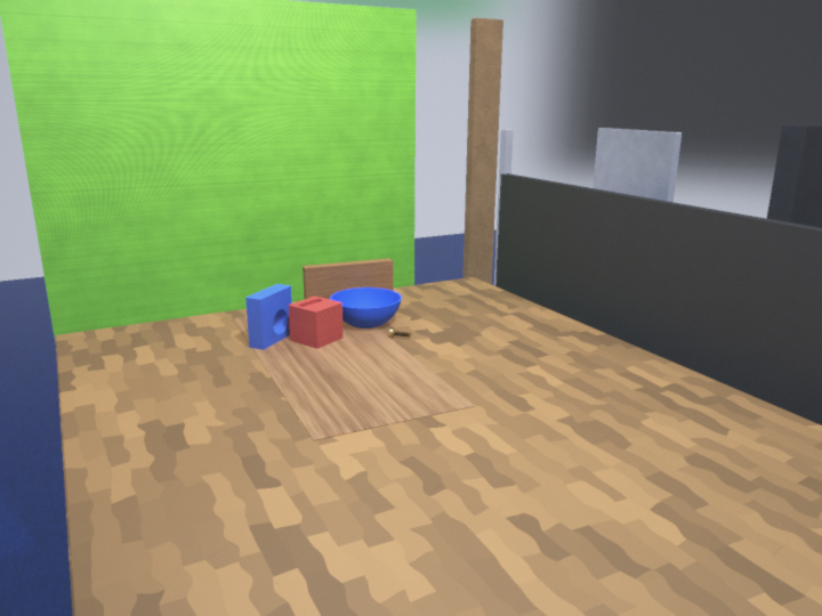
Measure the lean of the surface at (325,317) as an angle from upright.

0°.

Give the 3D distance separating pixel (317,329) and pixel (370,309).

3.9 inches.

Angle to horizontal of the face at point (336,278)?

90°.

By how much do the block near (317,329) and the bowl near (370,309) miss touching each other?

0.7 inches.

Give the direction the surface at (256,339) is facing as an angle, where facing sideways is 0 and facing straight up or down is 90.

0°.

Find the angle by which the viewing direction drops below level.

18°.

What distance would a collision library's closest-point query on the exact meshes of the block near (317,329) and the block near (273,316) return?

0.6 inches.

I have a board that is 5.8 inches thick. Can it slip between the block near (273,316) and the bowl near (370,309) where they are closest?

No.

